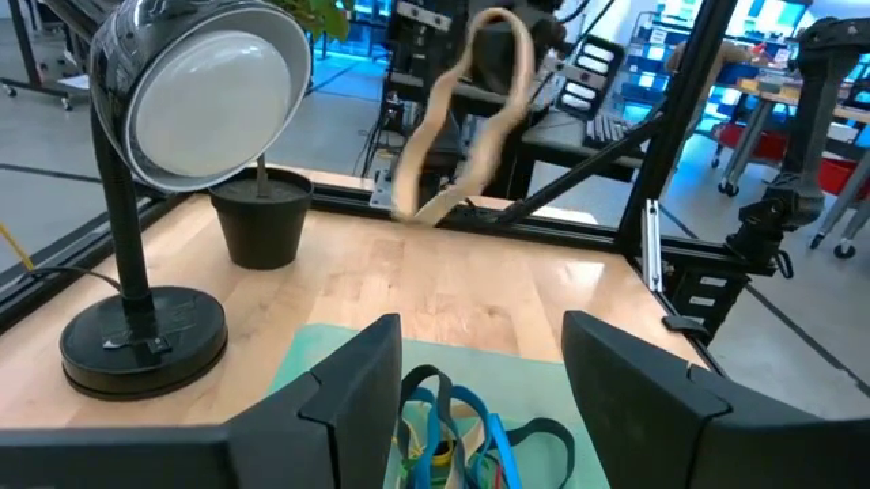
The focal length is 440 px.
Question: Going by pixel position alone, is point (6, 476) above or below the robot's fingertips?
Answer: Below.

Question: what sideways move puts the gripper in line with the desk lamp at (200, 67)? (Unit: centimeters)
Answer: Left by 13.2 centimeters.

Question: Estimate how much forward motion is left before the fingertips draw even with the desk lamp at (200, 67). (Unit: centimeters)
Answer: 14.3 centimeters.

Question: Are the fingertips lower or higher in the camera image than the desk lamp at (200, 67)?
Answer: Lower.

